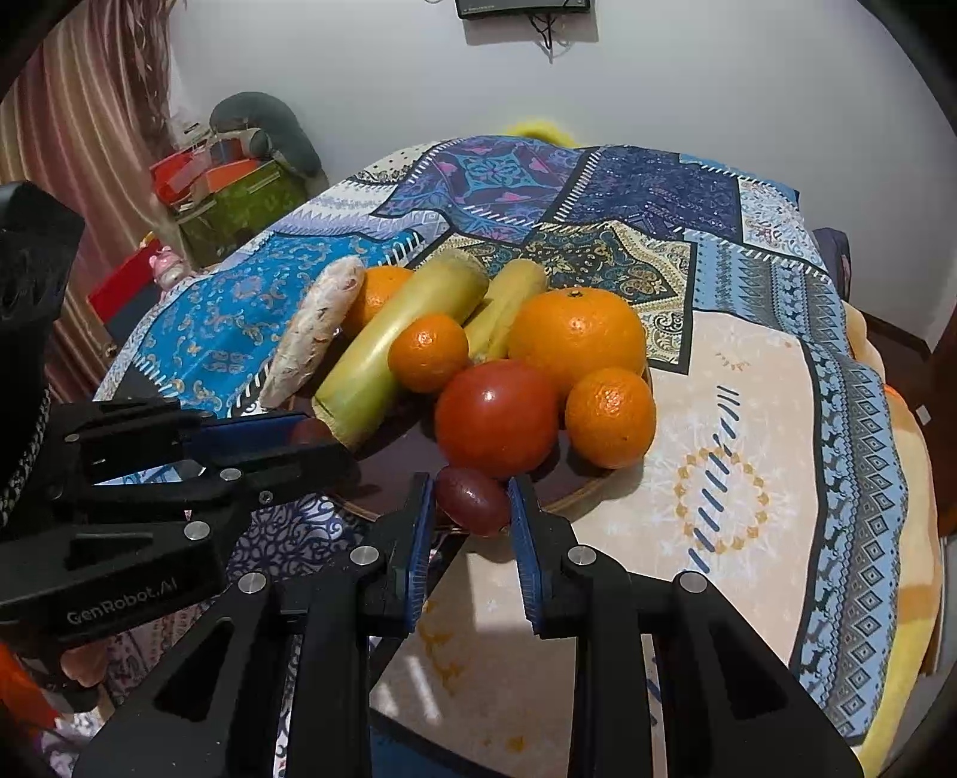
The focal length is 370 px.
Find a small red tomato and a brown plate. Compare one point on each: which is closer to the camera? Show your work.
Small red tomato: at (470, 498), depth ~ 11.7 cm
Brown plate: at (404, 447), depth ~ 17.8 cm
Depths: 11.7 < 17.8
Answer: small red tomato
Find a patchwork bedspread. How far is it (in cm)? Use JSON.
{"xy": [769, 485], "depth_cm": 13.3}
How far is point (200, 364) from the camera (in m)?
0.234
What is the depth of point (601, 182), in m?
0.376
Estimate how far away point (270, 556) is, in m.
0.150
